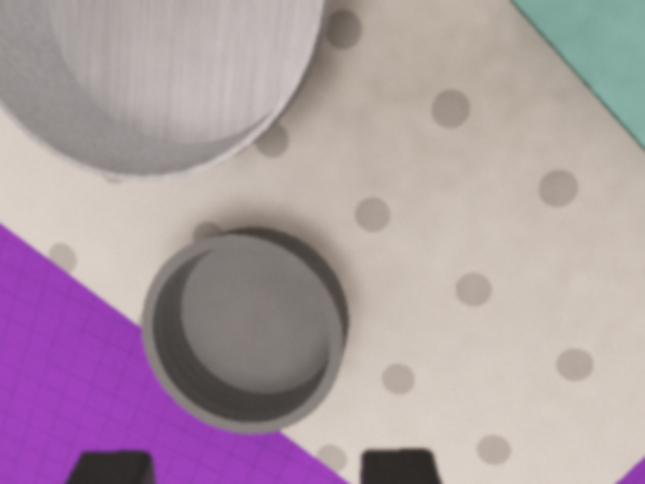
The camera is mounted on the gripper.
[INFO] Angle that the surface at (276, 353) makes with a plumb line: 90°
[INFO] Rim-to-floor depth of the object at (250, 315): 1.7 cm
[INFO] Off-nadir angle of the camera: 17°
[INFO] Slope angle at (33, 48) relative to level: 76°
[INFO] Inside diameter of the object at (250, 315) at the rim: 5.2 cm
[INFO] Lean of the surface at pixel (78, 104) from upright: 17°
